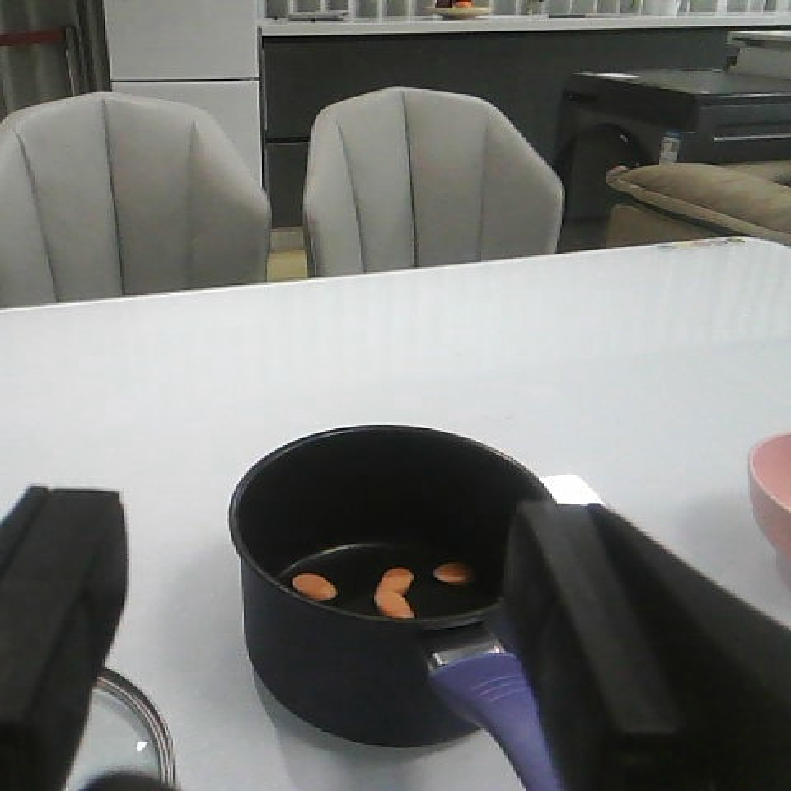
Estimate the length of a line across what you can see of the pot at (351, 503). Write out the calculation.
Real size ≈ 17.7 cm
Opposite edges: (387, 425), (396, 745)
Size in the image = sqrt((396 - 387)^2 + (745 - 425)^2) = 320 px
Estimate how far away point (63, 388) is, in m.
0.742
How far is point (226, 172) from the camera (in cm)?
135.1
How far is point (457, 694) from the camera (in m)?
0.311
